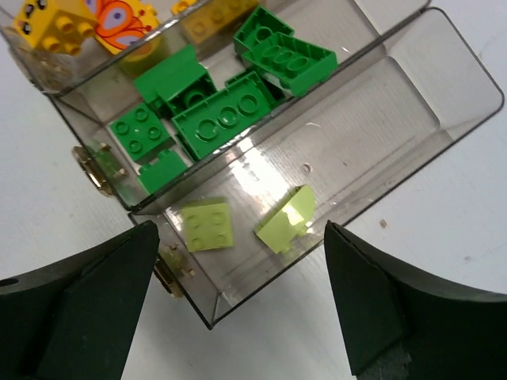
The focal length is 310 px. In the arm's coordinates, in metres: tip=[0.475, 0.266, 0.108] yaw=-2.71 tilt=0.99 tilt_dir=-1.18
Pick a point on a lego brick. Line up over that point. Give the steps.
Lego brick: at (289, 62)
Spot straight below the gripper: (238, 228)
Gap right in the picture ≈ 0.028 m
Gap up in the picture ≈ 0.097 m
Picture right, in the arm's axes = (cos(yaw), sin(yaw)) = (cos(-2.71), sin(-2.71)) = (-0.908, -0.418)
Picture up, in the arm's axes = (-sin(yaw), cos(yaw)) = (0.418, -0.908)
Move = gap right * picture right + gap up * picture up = 0.028 * (-0.908, -0.418) + 0.097 * (0.418, -0.908) = (0.015, -0.100) m
New position = tip + move = (0.475, 0.266) + (0.015, -0.100) = (0.490, 0.166) m
Length of the move = sqrt(0.015^2 + (-0.100)^2) = 0.101 m
Already lined up (within 0.02 m)? 0.101 >= 0.02, so no
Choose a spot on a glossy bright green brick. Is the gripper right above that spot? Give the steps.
Glossy bright green brick: at (139, 131)
Spot straight below the gripper: (238, 228)
Gap right in the picture ≈ -0.069 m
Gap up in the picture ≈ 0.067 m
Picture right, in the arm's axes = (cos(yaw), sin(yaw)) = (cos(-2.71), sin(-2.71)) = (-0.908, -0.418)
Picture up, in the arm's axes = (-sin(yaw), cos(yaw)) = (0.418, -0.908)
Move = gap right * picture right + gap up * picture up = -0.069 * (-0.908, -0.418) + 0.067 * (0.418, -0.908) = (0.091, -0.032) m
New position = tip + move = (0.475, 0.266) + (0.091, -0.032) = (0.566, 0.234) m
Length of the move = sqrt(0.091^2 + (-0.032)^2) = 0.096 m
Lined up (within 0.02 m)? 0.096 >= 0.02, so no
